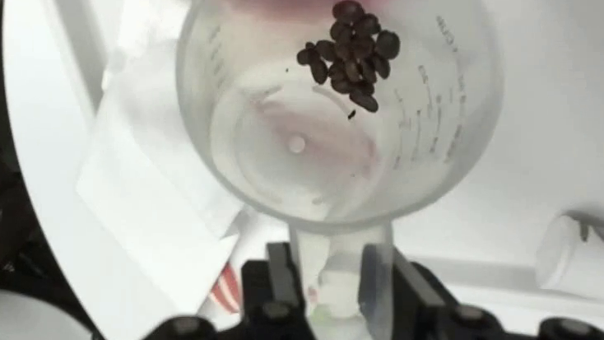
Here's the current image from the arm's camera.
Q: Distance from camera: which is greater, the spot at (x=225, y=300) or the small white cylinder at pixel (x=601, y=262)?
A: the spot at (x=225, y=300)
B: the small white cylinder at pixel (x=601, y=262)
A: A
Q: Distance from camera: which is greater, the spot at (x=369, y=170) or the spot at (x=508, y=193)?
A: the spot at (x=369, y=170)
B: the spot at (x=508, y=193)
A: B
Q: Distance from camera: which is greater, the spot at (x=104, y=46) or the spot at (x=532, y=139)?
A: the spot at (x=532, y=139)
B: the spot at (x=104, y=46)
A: B
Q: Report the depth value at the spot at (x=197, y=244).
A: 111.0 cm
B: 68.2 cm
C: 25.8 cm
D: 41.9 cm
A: D
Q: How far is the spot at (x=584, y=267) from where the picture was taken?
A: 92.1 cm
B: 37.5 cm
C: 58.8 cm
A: B
